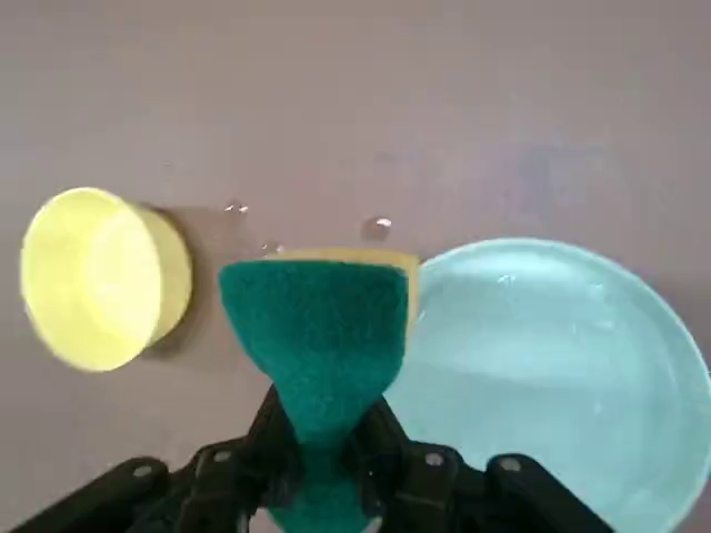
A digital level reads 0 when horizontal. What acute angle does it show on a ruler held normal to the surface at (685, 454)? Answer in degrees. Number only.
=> 68
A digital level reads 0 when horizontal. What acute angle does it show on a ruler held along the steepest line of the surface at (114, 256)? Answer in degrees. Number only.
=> 4
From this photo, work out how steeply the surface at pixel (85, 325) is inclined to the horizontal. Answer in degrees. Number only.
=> 71
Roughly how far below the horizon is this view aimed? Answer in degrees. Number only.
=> 72
